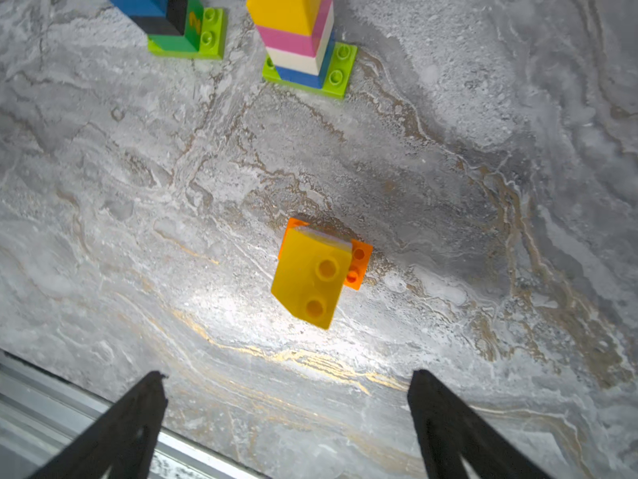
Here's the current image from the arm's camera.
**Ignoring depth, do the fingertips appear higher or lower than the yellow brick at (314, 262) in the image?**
Lower.

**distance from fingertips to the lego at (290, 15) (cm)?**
14.8 centimetres.

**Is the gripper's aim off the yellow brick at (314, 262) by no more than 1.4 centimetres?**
No.

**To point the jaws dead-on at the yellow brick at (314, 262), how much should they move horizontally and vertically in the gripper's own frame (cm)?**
0.9 centimetres right and 3.0 centimetres up.

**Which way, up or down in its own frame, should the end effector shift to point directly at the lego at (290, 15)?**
Up.

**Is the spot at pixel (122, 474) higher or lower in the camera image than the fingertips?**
Lower.

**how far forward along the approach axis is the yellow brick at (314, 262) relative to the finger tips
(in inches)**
1.2 inches.

